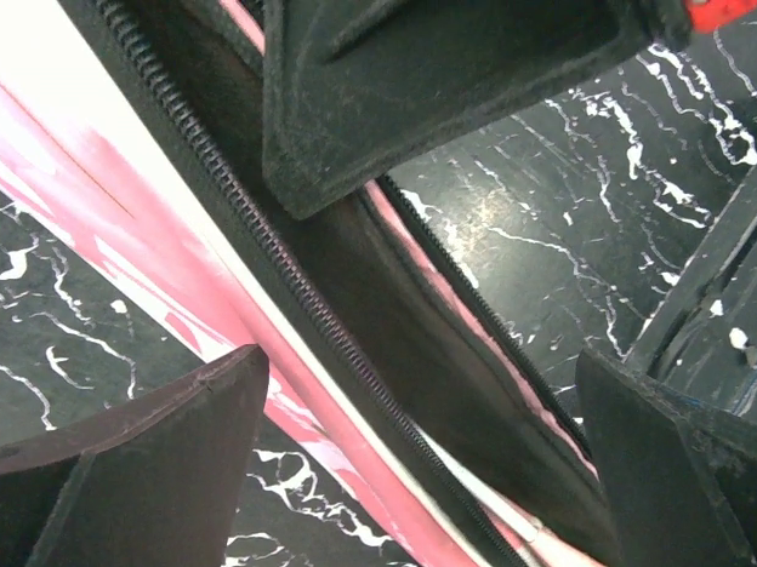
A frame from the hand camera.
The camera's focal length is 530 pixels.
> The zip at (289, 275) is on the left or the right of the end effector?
To center on the zip at (289, 275), the arm must translate left.
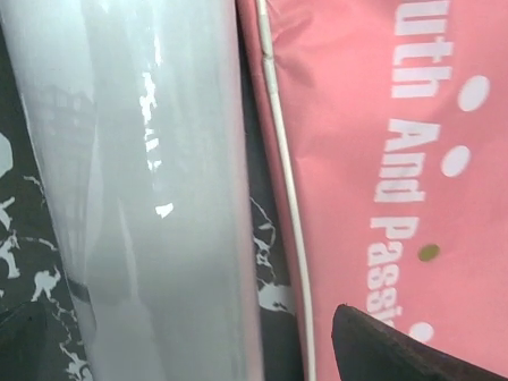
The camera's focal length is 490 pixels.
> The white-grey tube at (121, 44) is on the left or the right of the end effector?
To center on the white-grey tube at (121, 44), the arm must translate left.
